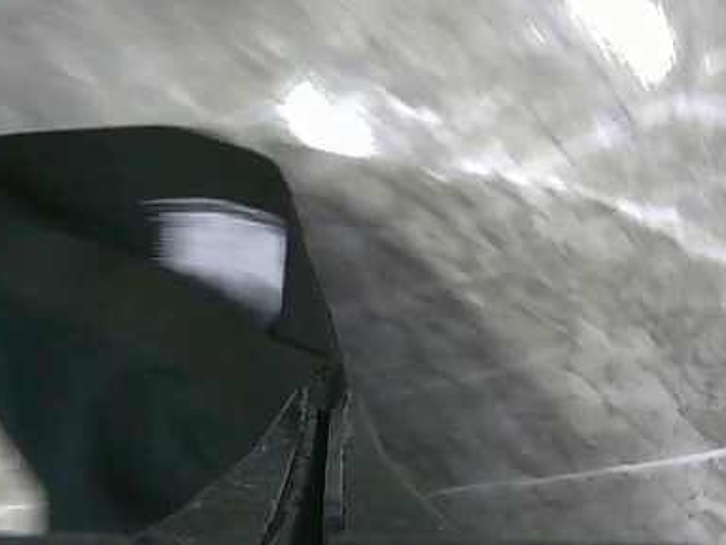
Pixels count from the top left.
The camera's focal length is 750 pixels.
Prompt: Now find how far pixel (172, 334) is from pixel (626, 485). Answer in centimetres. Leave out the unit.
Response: 17.6

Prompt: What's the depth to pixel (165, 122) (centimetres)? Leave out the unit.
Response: 30.7

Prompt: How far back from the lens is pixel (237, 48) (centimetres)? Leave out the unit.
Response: 29.0

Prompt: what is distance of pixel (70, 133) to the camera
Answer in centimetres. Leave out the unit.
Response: 32.6

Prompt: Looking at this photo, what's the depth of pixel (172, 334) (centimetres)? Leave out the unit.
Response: 29.1

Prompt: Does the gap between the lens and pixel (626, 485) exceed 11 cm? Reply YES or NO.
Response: YES

